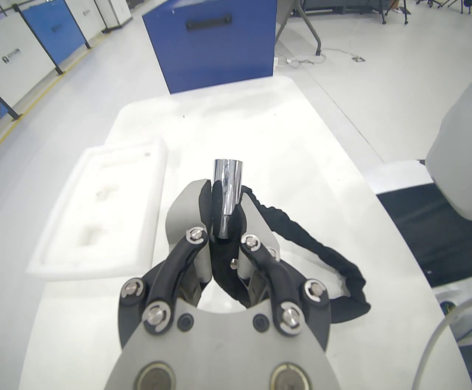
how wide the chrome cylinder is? About 19mm.
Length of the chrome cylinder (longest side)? About 52mm.
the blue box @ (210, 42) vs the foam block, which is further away The blue box.
